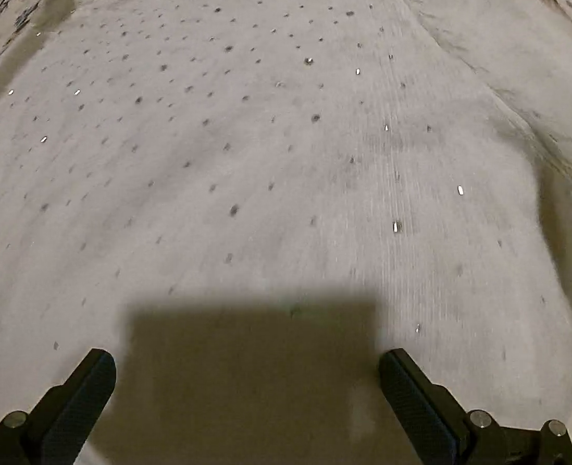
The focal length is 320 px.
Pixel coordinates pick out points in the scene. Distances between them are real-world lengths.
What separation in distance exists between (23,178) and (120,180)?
0.073 m

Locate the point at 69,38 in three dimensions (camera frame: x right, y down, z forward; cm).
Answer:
(-13.4, -13.1, 14.4)

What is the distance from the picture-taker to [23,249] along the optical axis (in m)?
0.115

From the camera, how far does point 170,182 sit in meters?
0.108

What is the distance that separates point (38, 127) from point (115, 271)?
106mm

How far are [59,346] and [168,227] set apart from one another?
6.8 centimetres

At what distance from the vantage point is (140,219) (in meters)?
0.107

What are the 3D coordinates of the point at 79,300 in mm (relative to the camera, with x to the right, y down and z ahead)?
(-80, 25, 104)

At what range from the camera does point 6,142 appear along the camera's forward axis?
133 mm

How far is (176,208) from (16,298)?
0.097m

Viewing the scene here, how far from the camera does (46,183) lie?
0.394ft

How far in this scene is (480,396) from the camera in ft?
0.252

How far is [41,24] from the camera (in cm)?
16.2

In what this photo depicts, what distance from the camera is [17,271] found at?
113 millimetres

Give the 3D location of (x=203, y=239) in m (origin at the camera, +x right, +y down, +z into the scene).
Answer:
(-0.026, 0.002, 0.101)

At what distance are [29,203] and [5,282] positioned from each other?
43 mm

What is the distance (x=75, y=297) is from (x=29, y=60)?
0.616 ft

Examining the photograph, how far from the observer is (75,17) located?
0.490 feet
